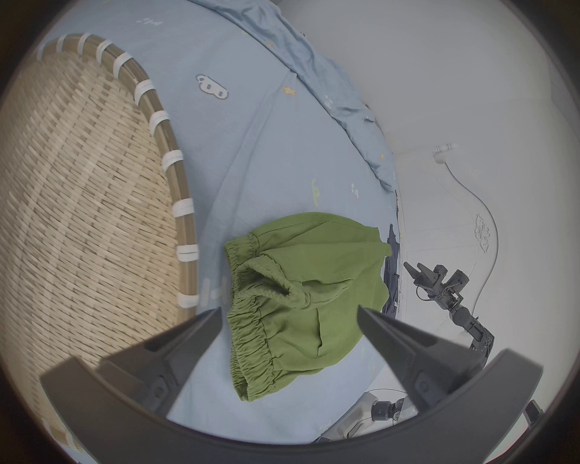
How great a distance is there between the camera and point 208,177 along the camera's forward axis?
0.144 meters

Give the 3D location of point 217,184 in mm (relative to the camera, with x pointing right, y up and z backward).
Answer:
(-75, 50, -150)

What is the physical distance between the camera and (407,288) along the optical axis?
2.609 ft

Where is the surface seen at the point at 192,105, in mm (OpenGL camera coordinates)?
(-113, 148, -132)

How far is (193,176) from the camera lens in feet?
0.436

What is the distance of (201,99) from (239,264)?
0.662 ft

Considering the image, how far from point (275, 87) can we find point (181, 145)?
0.790 ft

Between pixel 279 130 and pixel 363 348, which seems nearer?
pixel 279 130

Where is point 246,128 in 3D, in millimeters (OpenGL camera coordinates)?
(-58, 140, -184)

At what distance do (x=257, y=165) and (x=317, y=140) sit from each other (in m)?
0.196

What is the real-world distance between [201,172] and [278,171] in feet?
0.360

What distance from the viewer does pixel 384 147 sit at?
629mm

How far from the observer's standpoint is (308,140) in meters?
0.287

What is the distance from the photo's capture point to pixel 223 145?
158 millimetres

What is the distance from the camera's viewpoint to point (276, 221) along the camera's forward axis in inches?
7.04

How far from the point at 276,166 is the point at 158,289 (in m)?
0.200

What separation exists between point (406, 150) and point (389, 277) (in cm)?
121.2

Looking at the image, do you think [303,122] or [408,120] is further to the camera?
[408,120]

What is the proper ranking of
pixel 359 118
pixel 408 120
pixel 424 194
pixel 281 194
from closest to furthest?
pixel 281 194
pixel 359 118
pixel 424 194
pixel 408 120

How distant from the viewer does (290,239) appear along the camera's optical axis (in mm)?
193

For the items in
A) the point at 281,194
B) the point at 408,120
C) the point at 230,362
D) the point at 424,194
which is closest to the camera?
the point at 230,362

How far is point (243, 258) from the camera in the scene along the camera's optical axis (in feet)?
0.476
